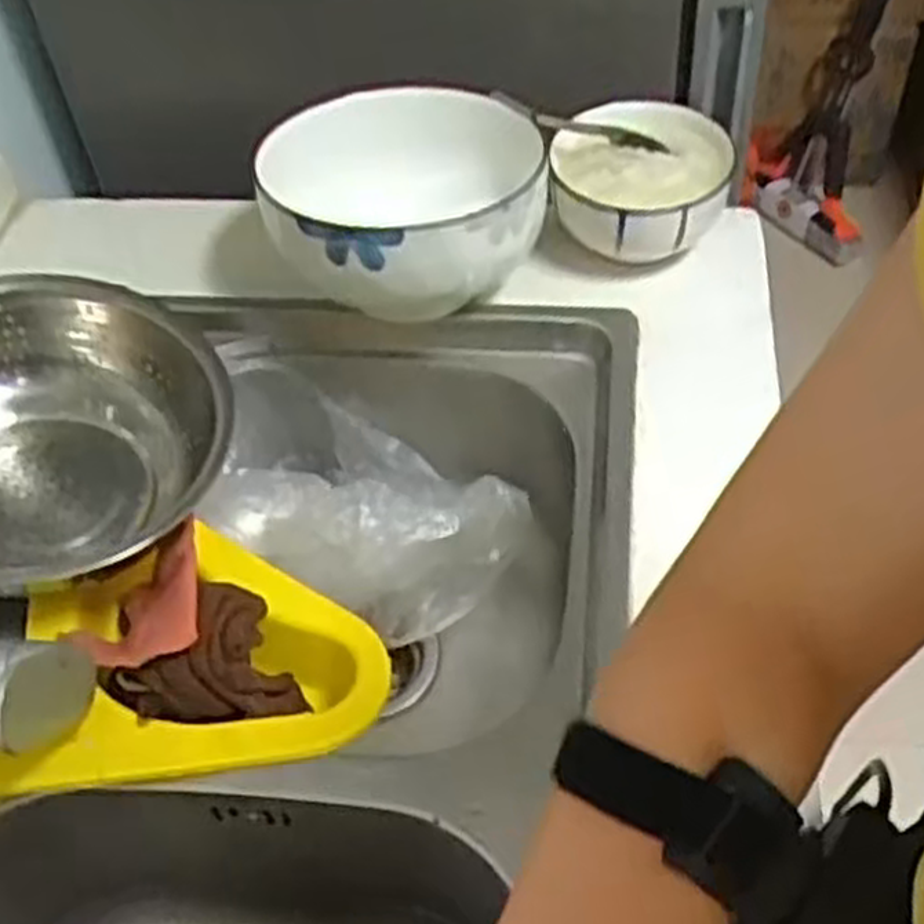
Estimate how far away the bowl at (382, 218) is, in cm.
71.9
